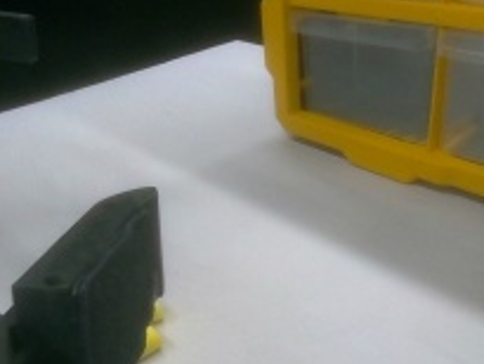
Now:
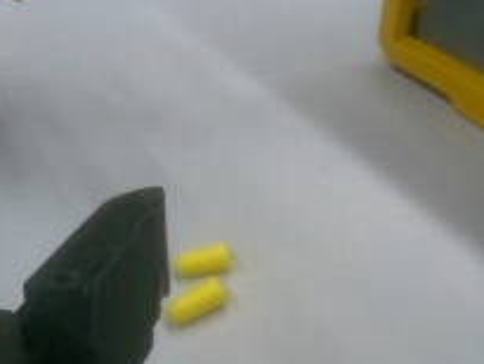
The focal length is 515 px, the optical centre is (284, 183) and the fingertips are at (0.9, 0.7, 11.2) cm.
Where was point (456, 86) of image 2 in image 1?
[347, 142]
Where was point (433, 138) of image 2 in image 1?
[334, 187]
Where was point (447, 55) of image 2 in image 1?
[335, 120]
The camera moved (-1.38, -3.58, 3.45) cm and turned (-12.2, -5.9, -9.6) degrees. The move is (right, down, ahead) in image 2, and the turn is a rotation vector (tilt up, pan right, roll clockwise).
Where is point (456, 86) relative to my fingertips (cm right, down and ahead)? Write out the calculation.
Same point in image 1: (347, 142)
Lens distortion: small
Corrected for the turn = (347, 142) rotated by (12.2, 5.9, 9.6) degrees = (421, 43)
Parallax in y = 43 - 86 = -43 px
Pixels from centre = 43 - 183 = -140 px
Depth = (focal length × move down - pixels from centre × move ahead) / parallax = (515 × (-3.58) - (-140) × 3.45) / (-43) = (-1843.7 - (-483)) / (-43) = -1360.7 / (-43) = 31.6 cm
Right of the camera = (x - centre x) × depth / focal length = (456 - 284) × 31.6 / 515 = 10.6 cm
Down from the camera = (y - centre y) × depth / focal length = (86 - 183) × 31.6 / 515 = -6.0 cm
Offset = (right, down, depth) - fingertips = (10.6, -6.0, 31.6) - (0.9, 0.7, 11.2) = (9.7, -6.7, 20.4) cm
If I closed now, would that point be between the fingertips? no
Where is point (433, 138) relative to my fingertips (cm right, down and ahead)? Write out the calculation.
Same point in image 1: (334, 187)
Lens distortion: small
Corrected for the turn = (334, 187) rotated by (12.2, 5.9, 9.6) degrees = (398, 89)
Parallax in y = 89 - 138 = -49 px
Pixels from centre = 89 - 183 = -94 px
Depth = (focal length × move down - pixels from centre × move ahead) / parallax = (515 × (-3.58) - (-94) × 3.45) / (-49) = (-1843.7 - (-324.3)) / (-49) = -1519.4 / (-49) = 31.0 cm
Right of the camera = (x - centre x) × depth / focal length = (433 - 284) × 31.0 / 515 = 9.0 cm
Down from the camera = (y - centre y) × depth / focal length = (138 - 183) × 31.0 / 515 = -2.7 cm
Offset = (right, down, depth) - fingertips = (9.0, -2.7, 31.0) - (0.9, 0.7, 11.2) = (8.1, -3.4, 19.8) cm
If I closed now, would that point be between the fingertips? no
